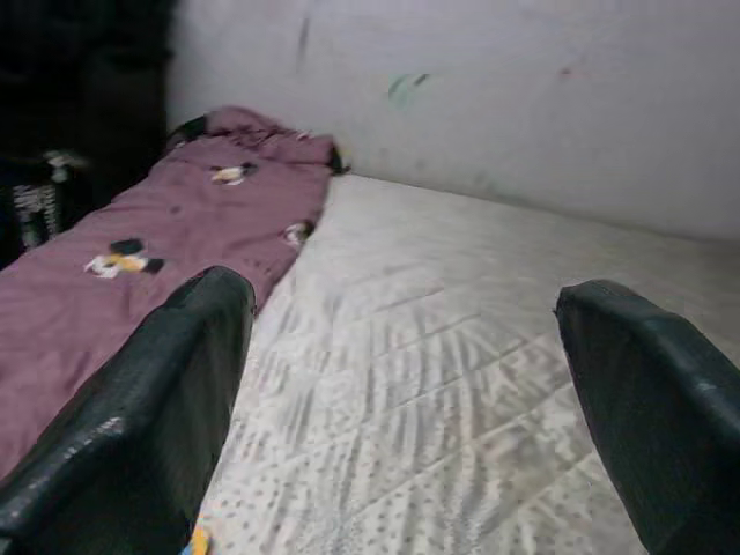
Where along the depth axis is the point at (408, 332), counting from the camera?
78.3 centimetres
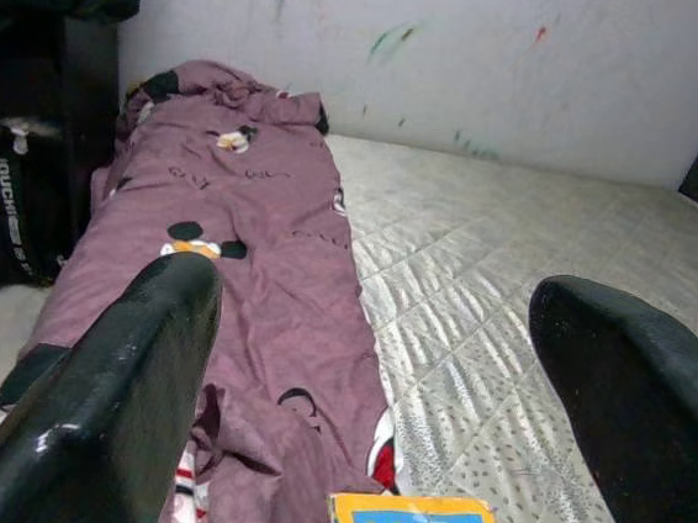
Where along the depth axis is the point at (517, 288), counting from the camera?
90.8 centimetres
